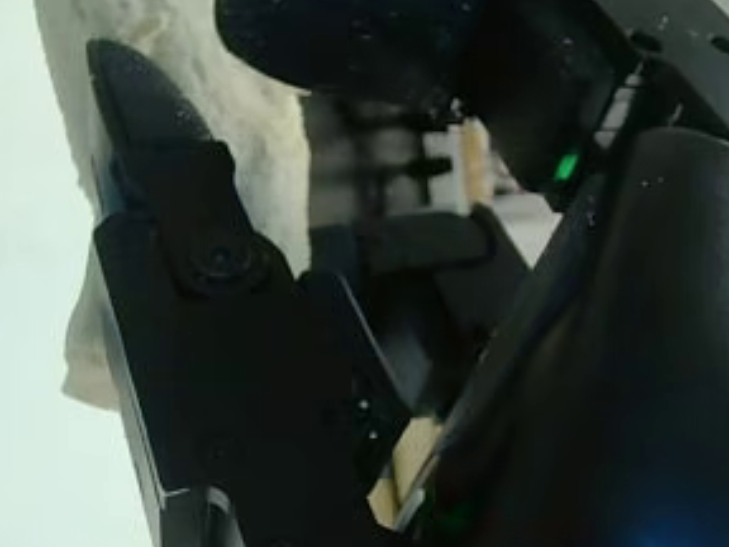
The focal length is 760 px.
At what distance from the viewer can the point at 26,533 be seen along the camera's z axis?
0.437 m

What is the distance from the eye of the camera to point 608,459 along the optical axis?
55 mm

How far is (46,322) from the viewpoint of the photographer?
1.552 feet

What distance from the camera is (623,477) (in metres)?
0.054

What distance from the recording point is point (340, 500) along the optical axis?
72mm

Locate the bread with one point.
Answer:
(158, 13)

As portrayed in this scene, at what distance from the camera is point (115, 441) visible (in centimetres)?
53.0

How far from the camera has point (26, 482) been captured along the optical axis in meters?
0.440
